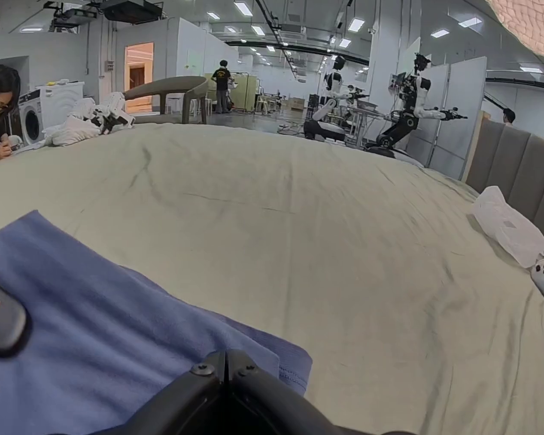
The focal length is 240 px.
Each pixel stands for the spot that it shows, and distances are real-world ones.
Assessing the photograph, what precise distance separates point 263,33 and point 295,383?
8.401 m

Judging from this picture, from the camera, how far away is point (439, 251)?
316mm

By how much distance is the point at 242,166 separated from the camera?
0.484 meters

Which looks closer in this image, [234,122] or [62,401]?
[62,401]

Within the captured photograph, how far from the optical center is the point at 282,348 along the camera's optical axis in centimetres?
14.2

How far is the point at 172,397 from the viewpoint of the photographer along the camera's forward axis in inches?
2.15

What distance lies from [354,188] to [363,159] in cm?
36.9

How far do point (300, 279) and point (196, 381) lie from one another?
15.5 centimetres

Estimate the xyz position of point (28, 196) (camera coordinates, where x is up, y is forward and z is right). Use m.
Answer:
(0.052, 0.267, -0.400)

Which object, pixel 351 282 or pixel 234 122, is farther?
pixel 234 122

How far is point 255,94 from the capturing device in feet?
21.802

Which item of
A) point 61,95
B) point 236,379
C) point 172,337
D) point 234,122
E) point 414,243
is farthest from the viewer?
point 234,122

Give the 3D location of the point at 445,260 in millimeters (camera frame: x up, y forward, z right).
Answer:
(-51, 295, 251)

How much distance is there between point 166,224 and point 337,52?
816.7cm

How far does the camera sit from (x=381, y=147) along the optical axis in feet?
8.083

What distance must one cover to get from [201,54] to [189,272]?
803.3cm

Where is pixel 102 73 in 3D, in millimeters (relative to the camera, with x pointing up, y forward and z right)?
(4463, 5212, -4653)

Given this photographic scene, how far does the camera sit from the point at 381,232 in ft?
1.072

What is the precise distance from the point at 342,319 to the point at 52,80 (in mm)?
7986

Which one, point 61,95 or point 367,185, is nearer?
point 367,185

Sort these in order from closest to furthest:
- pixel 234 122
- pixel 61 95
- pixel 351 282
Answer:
pixel 351 282 → pixel 61 95 → pixel 234 122

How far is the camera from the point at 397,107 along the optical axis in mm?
2451

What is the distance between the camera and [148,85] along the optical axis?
154.9 centimetres
